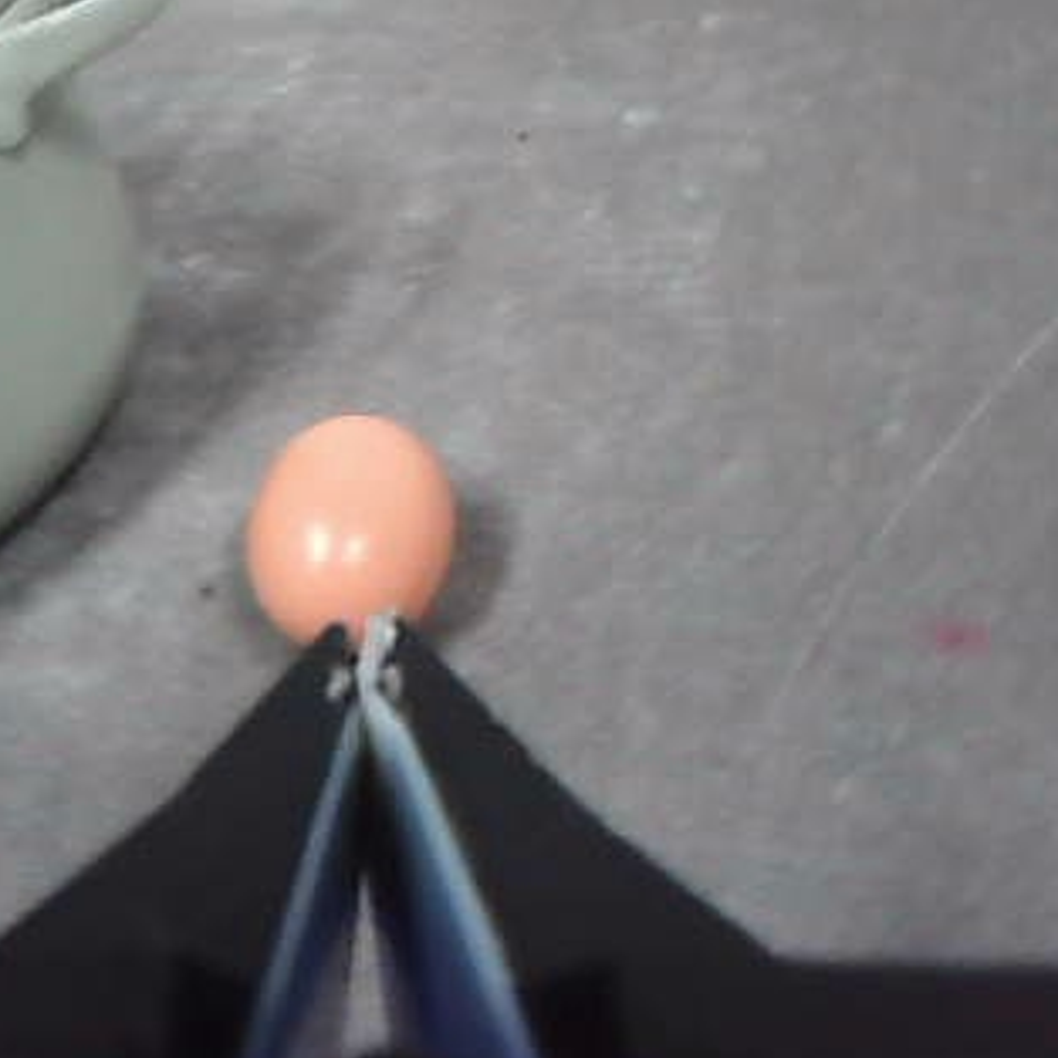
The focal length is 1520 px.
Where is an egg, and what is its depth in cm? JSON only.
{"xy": [353, 515], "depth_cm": 30.8}
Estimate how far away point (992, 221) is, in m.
0.418
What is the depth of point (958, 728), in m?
0.275
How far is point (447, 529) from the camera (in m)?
0.319
